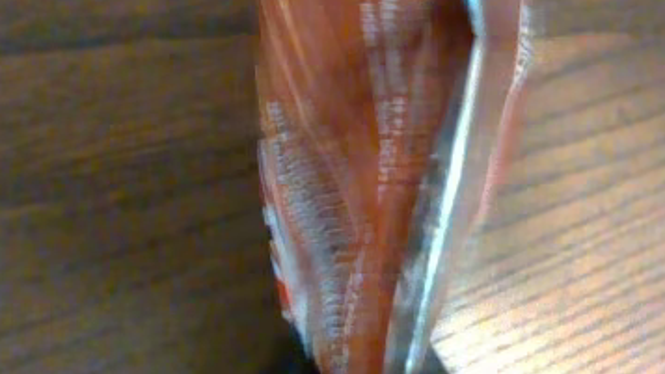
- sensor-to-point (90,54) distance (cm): 8.5
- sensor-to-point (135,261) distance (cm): 9.2
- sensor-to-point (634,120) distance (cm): 11.4
